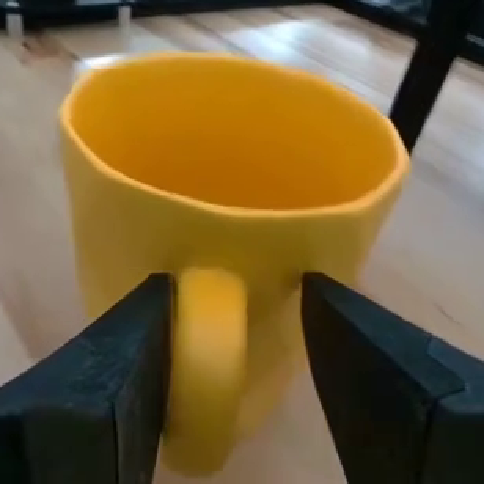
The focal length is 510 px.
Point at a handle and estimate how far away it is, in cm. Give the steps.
Location: (209, 304)
Edge pixels: (171, 369), (244, 374)
Apparent size = sqrt((244 - 171)^2 + (374 - 369)^2) = 73 px
Actual size ≈ 1.3 cm
Distance from the camera = focal length * actual size / apparent size = 510 * 1.3 / 73 = 9.1 cm
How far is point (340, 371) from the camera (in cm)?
8.5
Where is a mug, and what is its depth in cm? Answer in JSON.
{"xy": [234, 164], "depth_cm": 18.2}
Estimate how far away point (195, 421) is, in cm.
8.7
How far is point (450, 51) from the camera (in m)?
0.190
